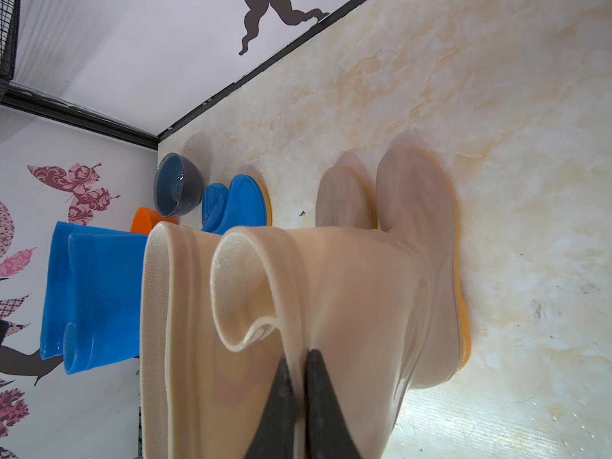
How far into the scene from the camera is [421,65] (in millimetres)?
336

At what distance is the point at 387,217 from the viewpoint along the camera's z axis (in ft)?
1.057

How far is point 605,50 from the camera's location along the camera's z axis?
0.788 ft

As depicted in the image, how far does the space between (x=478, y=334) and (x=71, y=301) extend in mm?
423

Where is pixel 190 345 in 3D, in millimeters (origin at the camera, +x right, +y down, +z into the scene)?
(-70, 65, 156)

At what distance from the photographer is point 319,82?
0.432 m

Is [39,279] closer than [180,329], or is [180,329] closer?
[180,329]

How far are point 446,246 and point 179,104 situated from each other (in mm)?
706

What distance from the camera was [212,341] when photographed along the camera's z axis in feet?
0.546

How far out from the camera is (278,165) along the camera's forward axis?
0.478 meters

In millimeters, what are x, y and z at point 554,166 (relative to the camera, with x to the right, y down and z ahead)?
(248, -58, 257)

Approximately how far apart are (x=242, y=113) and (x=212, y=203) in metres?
0.196

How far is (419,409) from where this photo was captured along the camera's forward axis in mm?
317

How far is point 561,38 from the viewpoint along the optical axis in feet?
0.846

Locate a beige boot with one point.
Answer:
(362, 278)

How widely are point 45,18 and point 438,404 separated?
0.827 meters

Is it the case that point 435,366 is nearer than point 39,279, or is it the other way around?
point 435,366
